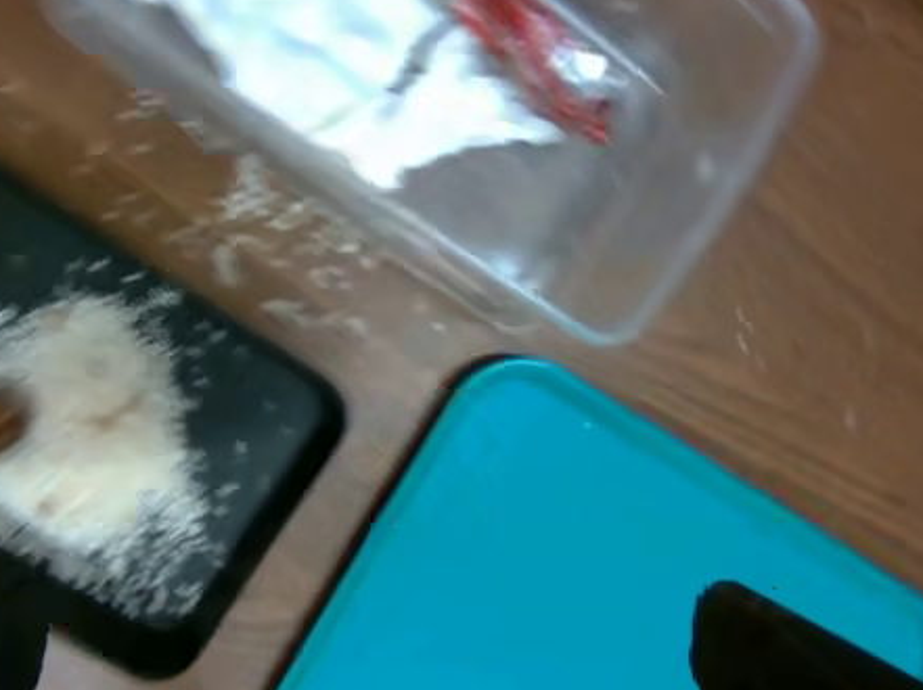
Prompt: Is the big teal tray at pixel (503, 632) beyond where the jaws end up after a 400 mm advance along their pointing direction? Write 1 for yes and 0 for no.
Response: 0

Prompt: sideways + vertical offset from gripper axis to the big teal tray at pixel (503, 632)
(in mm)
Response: 78 mm to the right; 257 mm down

